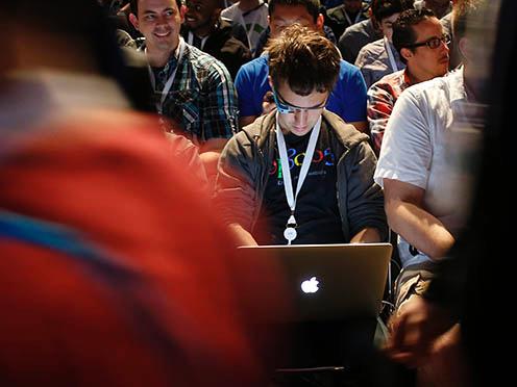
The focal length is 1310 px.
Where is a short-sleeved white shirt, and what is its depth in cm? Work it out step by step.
Pixel: (428, 151)
Edge pixels: (428, 259), (431, 80)
Size in pixels = sqrt((431 - 428)^2 + (259 - 80)^2) = 179 px
Real size ≈ 44.1 cm
Distance from the camera = focal length * real size / size in pixels = 1310 * 44.1 / 179 = 322.7 cm
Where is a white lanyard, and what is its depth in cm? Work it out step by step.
Pixel: (287, 174)
Edge pixels: (289, 244), (320, 117)
Size in pixels = sqrt((320 - 289)^2 + (244 - 117)^2) = 131 px
Real size ≈ 34.4 cm
Distance from the camera = focal length * real size / size in pixels = 1310 * 34.4 / 131 = 344.0 cm
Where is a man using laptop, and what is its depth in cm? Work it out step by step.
Pixel: (305, 162)
Edge pixels: (295, 25), (303, 241)
Size in pixels = sqrt((303 - 295)^2 + (241 - 25)^2) = 216 px
Real size ≈ 57.4 cm
Distance from the camera = focal length * real size / size in pixels = 1310 * 57.4 / 216 = 348.1 cm
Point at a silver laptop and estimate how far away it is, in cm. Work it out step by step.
Pixel: (327, 278)
Edge pixels: (243, 264), (384, 285)
Size in pixels = sqrt((384 - 243)^2 + (285 - 264)^2) = 143 px
Real size ≈ 32.8 cm
Distance from the camera = focal length * real size / size in pixels = 1310 * 32.8 / 143 = 300.5 cm
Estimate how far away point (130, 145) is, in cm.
171.1
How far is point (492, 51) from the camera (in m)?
1.828
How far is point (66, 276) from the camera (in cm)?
166.6
